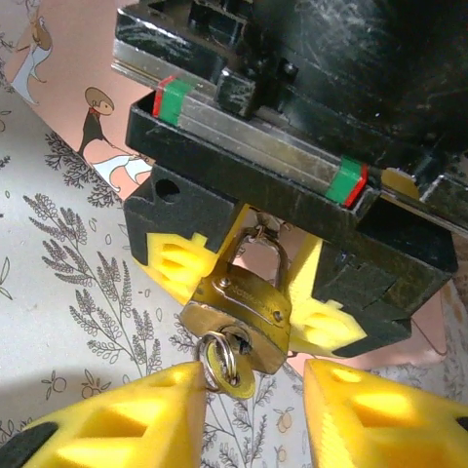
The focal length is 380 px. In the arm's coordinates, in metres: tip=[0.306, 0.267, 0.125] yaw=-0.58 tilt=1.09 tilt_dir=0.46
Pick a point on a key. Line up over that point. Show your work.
Key: at (233, 370)
Spot straight below the gripper: (250, 379)
Gap right in the picture ≈ -0.005 m
Gap up in the picture ≈ 0.002 m
Picture right, in the arm's axes = (cos(yaw), sin(yaw)) = (cos(-0.58), sin(-0.58)) = (0.836, -0.548)
Picture up, in the arm's axes = (-sin(yaw), cos(yaw)) = (0.548, 0.836)
Move = gap right × picture right + gap up × picture up = -0.005 × (0.836, -0.548) + 0.002 × (0.548, 0.836) = (-0.003, 0.004) m
Goal = tip + move = (0.306, 0.267) + (-0.003, 0.004) = (0.303, 0.271) m
Distance to move = √((-0.003)² + 0.004²) = 0.005 m
Already lined up (within 0.02 m)? 0.005 < 0.02, so yes
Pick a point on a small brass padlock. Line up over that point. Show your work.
Small brass padlock: at (233, 310)
Spot straight below the gripper: (250, 379)
Gap right in the picture ≈ -0.006 m
Gap up in the picture ≈ 0.016 m
Picture right, in the arm's axes = (cos(yaw), sin(yaw)) = (cos(-0.58), sin(-0.58)) = (0.836, -0.548)
Picture up, in the arm's axes = (-sin(yaw), cos(yaw)) = (0.548, 0.836)
Move = gap right × picture right + gap up × picture up = -0.006 × (0.836, -0.548) + 0.016 × (0.548, 0.836) = (0.004, 0.017) m
Goal = tip + move = (0.306, 0.267) + (0.004, 0.017) = (0.310, 0.284) m
Distance to move = √(0.004² + 0.017²) = 0.017 m
Already lined up (within 0.02 m)? 0.017 < 0.02, so yes
